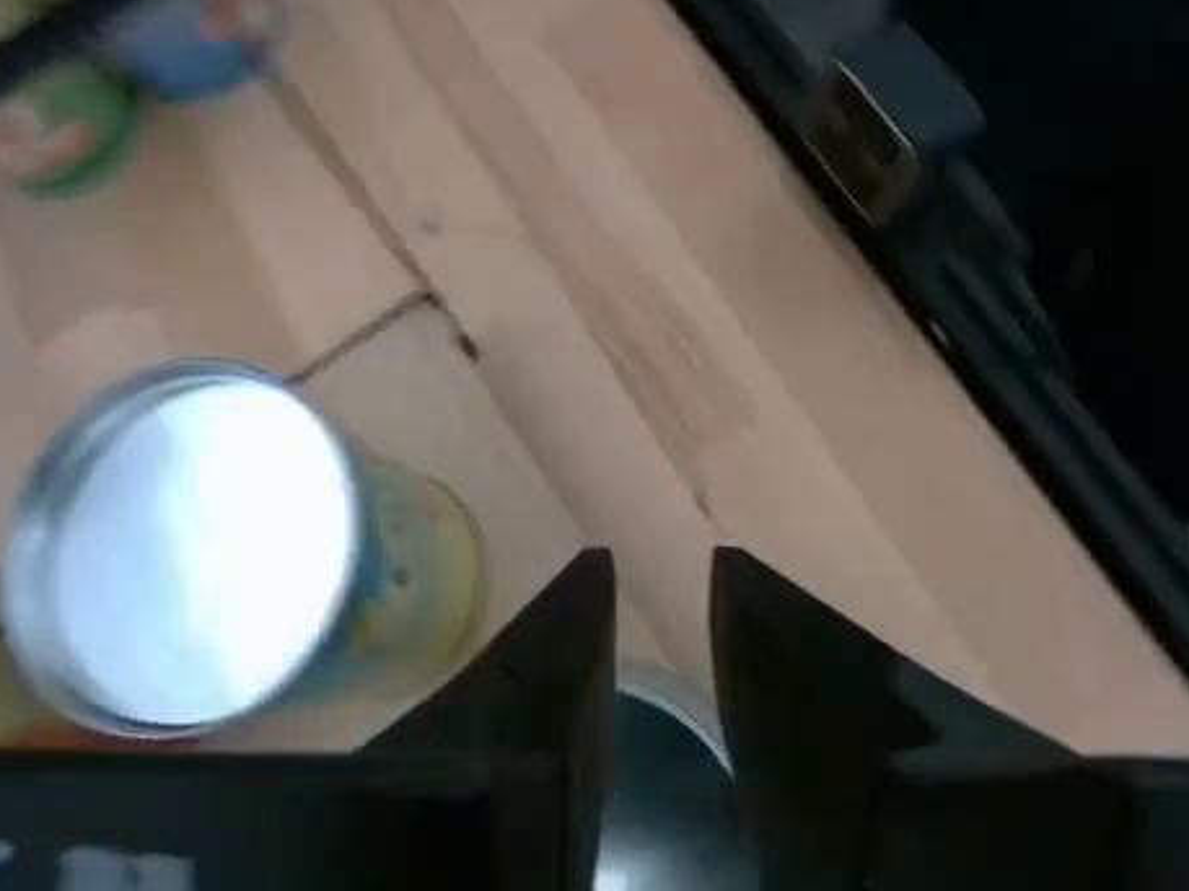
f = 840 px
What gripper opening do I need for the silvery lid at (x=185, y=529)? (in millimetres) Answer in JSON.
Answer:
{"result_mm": 68}
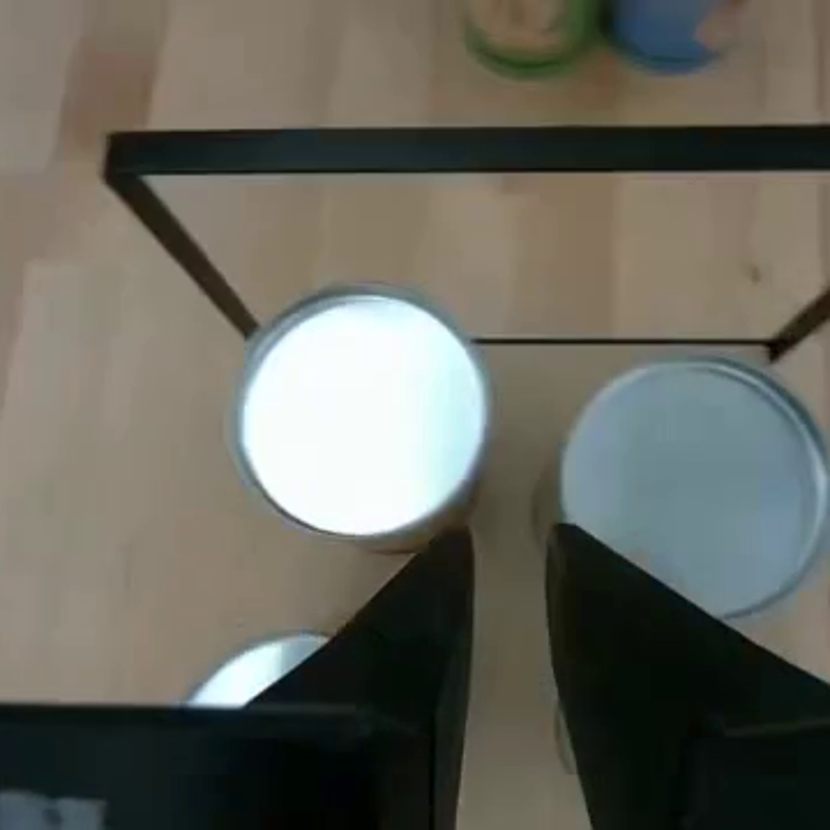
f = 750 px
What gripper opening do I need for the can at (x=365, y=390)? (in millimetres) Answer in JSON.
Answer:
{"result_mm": 65}
